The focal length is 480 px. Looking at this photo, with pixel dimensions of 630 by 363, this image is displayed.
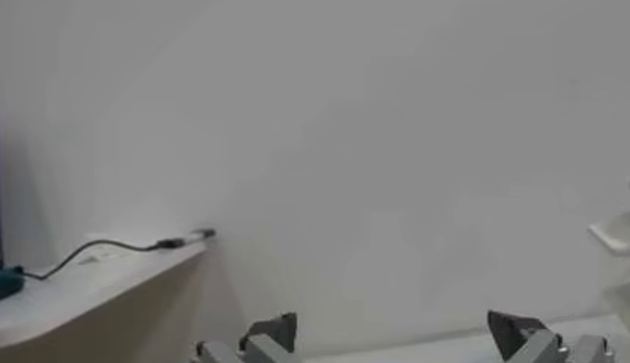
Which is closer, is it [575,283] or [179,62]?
[575,283]

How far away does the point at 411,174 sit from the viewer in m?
0.66

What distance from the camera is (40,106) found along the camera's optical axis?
0.79 meters

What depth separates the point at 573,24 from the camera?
1.955 ft

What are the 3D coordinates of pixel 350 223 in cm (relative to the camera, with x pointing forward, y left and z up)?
(68.9, -5.2, -6.0)

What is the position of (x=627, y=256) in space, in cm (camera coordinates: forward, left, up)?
(32.0, -22.6, -5.4)

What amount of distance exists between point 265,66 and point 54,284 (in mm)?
383

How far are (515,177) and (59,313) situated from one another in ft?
1.80

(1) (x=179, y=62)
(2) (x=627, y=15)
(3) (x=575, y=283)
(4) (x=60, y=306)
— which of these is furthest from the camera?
(1) (x=179, y=62)

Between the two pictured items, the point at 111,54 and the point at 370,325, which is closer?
the point at 370,325

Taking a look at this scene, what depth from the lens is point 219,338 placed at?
29.60 inches

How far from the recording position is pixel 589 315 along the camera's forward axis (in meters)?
0.62

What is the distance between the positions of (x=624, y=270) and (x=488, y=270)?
18.4cm

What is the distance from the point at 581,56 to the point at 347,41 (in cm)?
31.0

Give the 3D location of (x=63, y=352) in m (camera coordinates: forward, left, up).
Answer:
(0.817, 0.409, -0.280)

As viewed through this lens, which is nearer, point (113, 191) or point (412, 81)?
point (412, 81)

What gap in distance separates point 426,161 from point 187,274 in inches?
15.70

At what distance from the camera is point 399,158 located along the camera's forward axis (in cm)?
66.5

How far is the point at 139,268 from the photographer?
1.947 feet

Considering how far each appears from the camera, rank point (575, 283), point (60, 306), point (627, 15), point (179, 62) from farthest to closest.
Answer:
point (179, 62), point (575, 283), point (627, 15), point (60, 306)

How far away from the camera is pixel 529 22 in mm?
609

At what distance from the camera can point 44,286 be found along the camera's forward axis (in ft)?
1.95

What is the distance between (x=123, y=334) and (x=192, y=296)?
13.8cm
